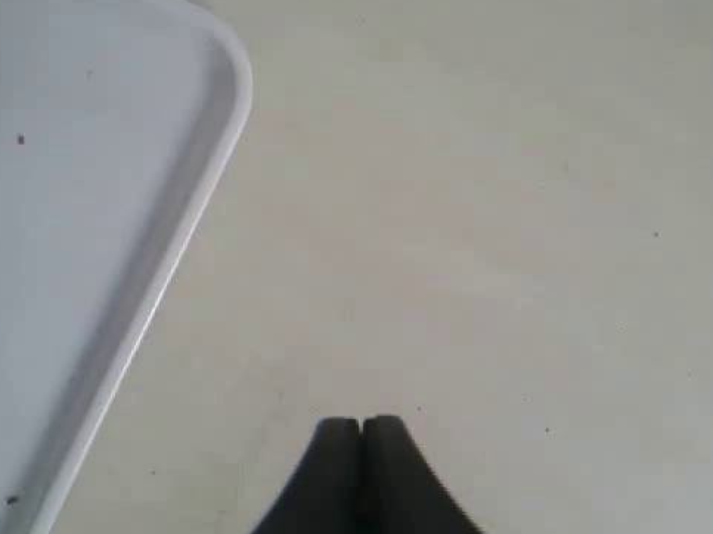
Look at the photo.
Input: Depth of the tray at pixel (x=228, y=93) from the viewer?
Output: I'd estimate 28.8 centimeters.
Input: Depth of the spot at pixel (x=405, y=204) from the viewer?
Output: I'd estimate 29.5 centimeters.
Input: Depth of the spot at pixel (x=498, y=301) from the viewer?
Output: I'd estimate 29.7 centimeters.
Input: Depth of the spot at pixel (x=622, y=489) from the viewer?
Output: I'd estimate 29.9 centimeters.
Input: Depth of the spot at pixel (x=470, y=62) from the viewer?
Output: I'd estimate 29.7 centimeters.
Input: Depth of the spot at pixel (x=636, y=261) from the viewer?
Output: I'd estimate 30.0 centimeters.
